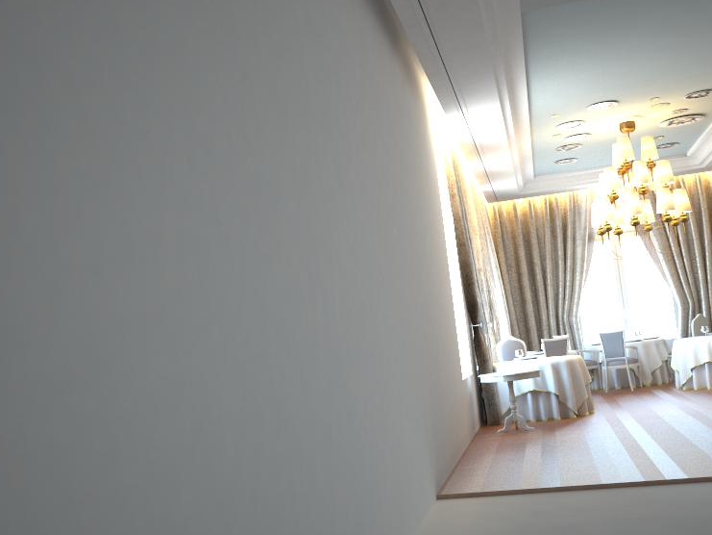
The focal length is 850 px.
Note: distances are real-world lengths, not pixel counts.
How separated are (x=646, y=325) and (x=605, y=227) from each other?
1234 cm

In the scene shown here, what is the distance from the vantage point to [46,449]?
185 cm

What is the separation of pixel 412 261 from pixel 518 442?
3491 mm

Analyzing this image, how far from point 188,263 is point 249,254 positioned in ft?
2.01

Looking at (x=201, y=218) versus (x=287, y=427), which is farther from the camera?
(x=287, y=427)

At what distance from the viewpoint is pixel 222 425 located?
9.33 ft

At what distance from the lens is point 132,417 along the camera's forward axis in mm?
2241

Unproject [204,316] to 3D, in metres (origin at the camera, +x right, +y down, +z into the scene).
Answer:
(-0.50, 0.16, 2.81)

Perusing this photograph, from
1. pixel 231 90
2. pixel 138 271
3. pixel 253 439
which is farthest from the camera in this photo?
pixel 231 90

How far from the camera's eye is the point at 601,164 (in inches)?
662

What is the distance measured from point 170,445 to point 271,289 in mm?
1210

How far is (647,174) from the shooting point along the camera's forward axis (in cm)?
1267

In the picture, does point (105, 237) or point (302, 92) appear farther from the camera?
point (302, 92)

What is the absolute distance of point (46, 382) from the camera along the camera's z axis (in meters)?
1.88

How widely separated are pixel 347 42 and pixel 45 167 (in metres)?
4.27

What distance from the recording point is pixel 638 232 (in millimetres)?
17923

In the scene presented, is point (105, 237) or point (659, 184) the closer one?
point (105, 237)

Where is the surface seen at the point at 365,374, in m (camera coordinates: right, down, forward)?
(0.06, 0.65, 5.15)

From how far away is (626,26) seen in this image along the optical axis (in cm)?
898

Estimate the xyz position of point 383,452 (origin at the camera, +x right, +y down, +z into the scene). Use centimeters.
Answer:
(18, 117, 538)

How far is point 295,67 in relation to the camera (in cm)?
445

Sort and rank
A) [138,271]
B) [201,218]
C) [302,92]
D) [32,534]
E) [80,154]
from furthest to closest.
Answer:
[302,92], [201,218], [138,271], [80,154], [32,534]

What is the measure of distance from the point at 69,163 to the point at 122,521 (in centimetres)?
90
